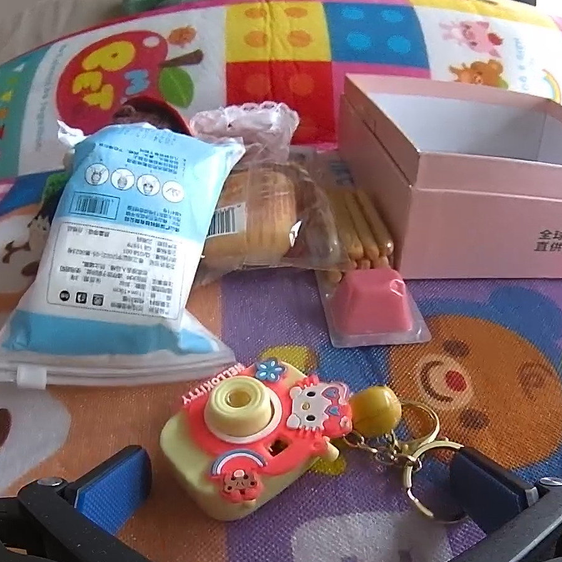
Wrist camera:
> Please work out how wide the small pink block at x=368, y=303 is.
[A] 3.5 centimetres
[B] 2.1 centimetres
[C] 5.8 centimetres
A
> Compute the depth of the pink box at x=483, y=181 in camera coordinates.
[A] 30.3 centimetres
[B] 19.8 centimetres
B
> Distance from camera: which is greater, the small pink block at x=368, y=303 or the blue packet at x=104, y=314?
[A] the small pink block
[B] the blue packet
A
